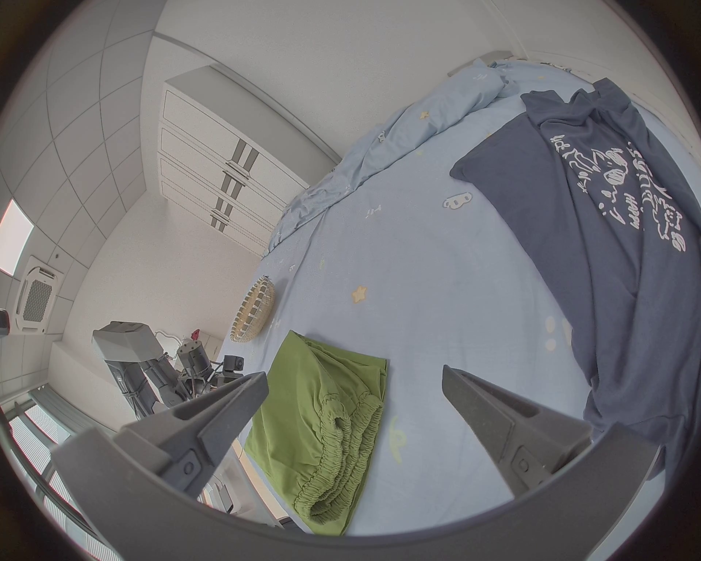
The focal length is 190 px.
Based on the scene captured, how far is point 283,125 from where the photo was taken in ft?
4.194

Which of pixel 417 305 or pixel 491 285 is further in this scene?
pixel 417 305

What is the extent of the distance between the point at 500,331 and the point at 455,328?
1.94 inches

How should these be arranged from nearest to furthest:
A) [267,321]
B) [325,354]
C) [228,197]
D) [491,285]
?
[491,285]
[325,354]
[267,321]
[228,197]

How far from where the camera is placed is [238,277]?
2.644 metres

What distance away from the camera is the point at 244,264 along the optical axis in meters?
2.591

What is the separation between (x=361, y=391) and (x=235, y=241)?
272.2 cm

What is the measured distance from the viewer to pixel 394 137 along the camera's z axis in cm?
52.5

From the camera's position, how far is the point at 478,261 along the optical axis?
20.9 cm

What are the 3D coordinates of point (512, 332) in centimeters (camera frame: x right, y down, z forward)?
(15.8, 4.9, 14.6)

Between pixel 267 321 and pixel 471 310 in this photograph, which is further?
pixel 267 321

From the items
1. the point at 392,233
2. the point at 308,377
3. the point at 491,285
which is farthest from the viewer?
the point at 392,233

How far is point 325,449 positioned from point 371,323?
188mm

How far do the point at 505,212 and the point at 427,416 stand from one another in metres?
0.268

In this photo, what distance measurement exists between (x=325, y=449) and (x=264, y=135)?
1.720 meters

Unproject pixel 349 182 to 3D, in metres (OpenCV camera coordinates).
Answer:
(-0.002, -0.373, 0.665)

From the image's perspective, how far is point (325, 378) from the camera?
22.2cm

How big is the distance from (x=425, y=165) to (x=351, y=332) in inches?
16.75

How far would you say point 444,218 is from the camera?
11.19 inches

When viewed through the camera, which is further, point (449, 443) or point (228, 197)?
point (228, 197)

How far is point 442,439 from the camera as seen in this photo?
141 mm

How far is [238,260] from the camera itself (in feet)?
8.307

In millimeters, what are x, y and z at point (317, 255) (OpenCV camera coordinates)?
(-101, -81, 590)
